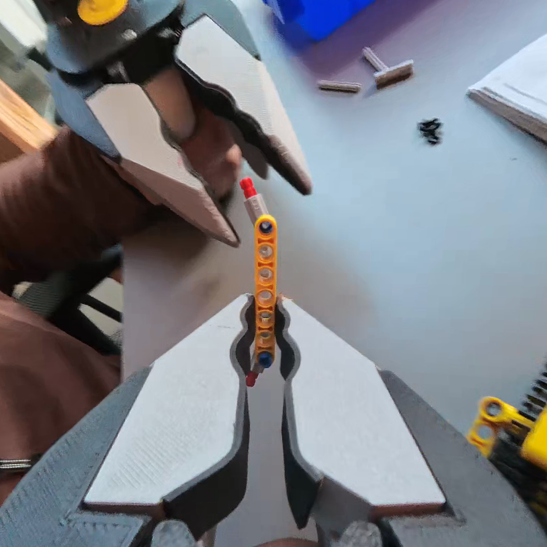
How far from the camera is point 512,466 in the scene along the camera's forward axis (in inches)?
3.98

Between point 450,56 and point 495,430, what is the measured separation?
235mm

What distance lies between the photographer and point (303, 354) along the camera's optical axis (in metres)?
0.099

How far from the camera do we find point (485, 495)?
0.199 feet

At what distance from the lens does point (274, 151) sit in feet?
0.530

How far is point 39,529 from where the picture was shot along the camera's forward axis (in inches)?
2.07

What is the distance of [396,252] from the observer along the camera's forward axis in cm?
19.5

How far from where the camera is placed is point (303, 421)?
76mm

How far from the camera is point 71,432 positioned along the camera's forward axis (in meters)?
0.071

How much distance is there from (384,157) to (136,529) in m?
0.231

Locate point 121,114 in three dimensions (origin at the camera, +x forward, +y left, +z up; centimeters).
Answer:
(17.8, 6.9, 6.8)

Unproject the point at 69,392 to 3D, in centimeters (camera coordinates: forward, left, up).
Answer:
(27.0, 15.9, -9.5)

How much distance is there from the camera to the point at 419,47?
0.911ft

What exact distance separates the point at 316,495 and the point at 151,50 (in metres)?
0.211

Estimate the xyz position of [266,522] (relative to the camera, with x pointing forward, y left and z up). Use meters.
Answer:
(0.145, 0.003, -0.111)
